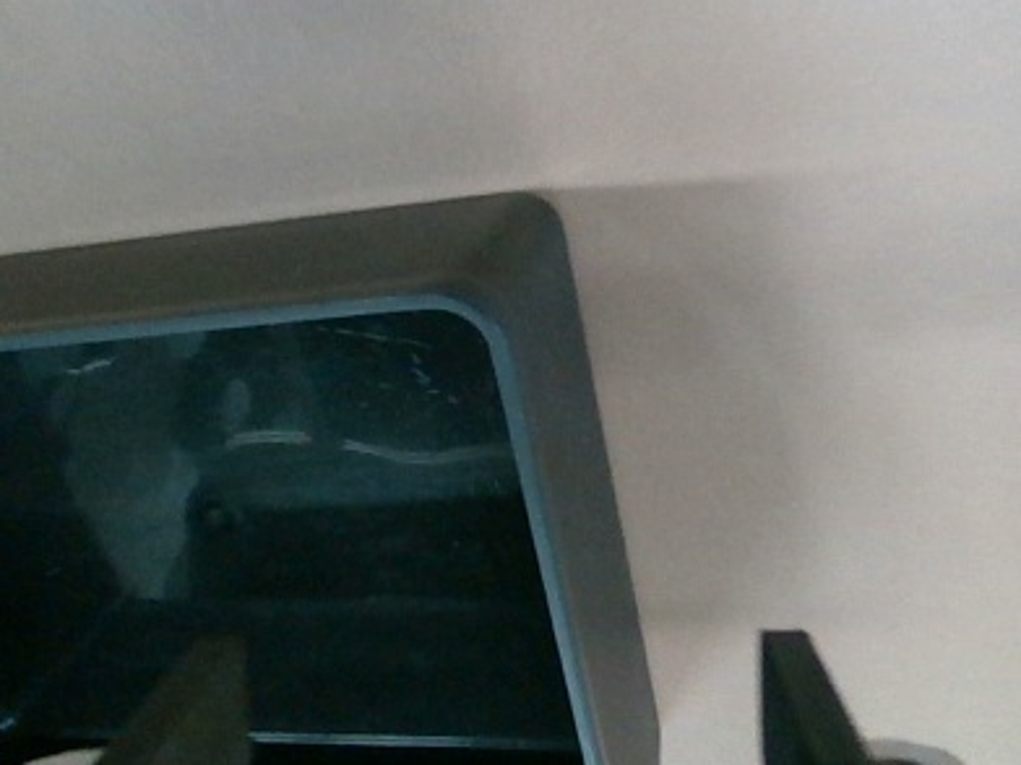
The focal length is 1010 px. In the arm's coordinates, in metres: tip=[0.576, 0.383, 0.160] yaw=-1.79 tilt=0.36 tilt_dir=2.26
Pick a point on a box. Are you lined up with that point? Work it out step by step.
Box: pixel (311, 438)
Where the gripper would land: (649, 281)
Gap right in the picture ~ -0.116 m
Gap up in the picture ~ -0.065 m
Picture right, in the arm's axes = (cos(yaw), sin(yaw)) = (cos(-1.79), sin(-1.79)) = (-0.217, -0.976)
Picture up, in the arm's axes = (-sin(yaw), cos(yaw)) = (0.976, -0.217)
Move = gap right * picture right + gap up * picture up = -0.116 * (-0.217, -0.976) + (-0.065) * (0.976, -0.217) = (-0.038, 0.127) m
Target = tip + move = (0.576, 0.383) + (-0.038, 0.127) = (0.538, 0.510) m
Distance to move = sqrt((-0.038)**2 + 0.127**2) = 0.133 m
Lined up (within 0.02 m)? 0.133 >= 0.02, so no
